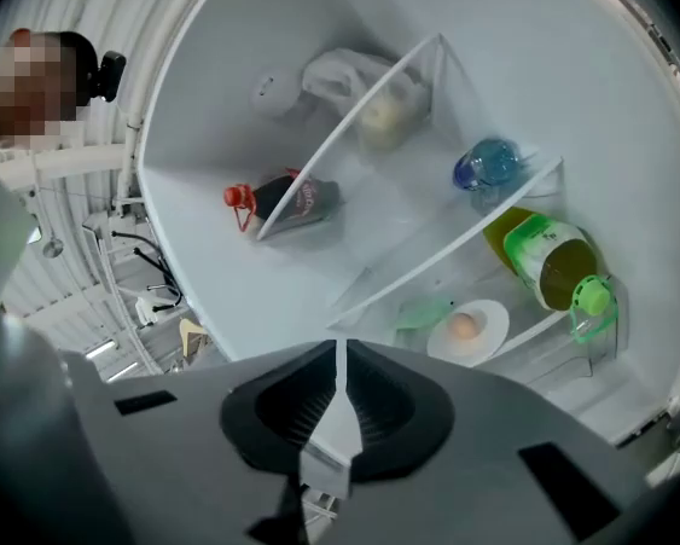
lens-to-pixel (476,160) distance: 200 millimetres
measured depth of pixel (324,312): 341 millimetres
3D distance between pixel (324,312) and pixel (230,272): 179 millimetres
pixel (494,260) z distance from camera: 355 millimetres
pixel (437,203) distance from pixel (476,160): 215 millimetres
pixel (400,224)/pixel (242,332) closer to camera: pixel (242,332)
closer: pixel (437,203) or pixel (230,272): pixel (230,272)
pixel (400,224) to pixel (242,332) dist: 439 millimetres
